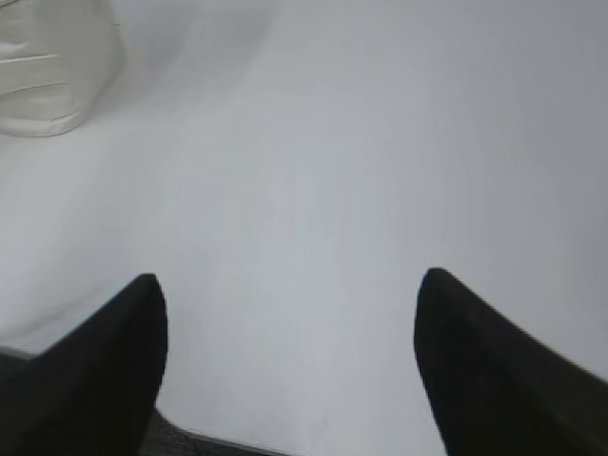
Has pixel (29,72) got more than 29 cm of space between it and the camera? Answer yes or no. Yes.
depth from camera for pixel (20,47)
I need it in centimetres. Roughly 39 cm.
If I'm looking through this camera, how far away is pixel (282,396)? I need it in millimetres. Depth: 333 mm.
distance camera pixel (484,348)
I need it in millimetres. 86 mm or so.
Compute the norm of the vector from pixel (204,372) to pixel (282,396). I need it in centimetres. Just about 5 cm.
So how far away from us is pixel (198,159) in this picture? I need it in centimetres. I'd estimate 45 cm.
